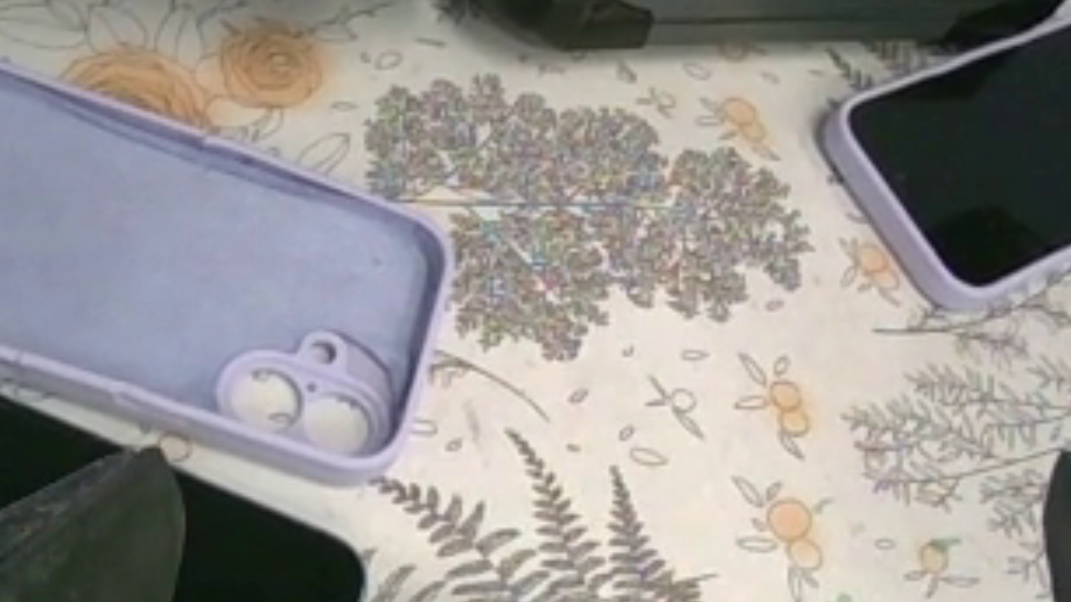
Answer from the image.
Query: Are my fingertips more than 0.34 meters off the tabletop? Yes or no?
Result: no
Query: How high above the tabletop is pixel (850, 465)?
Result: 0.000 meters
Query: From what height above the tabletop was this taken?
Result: 0.324 meters
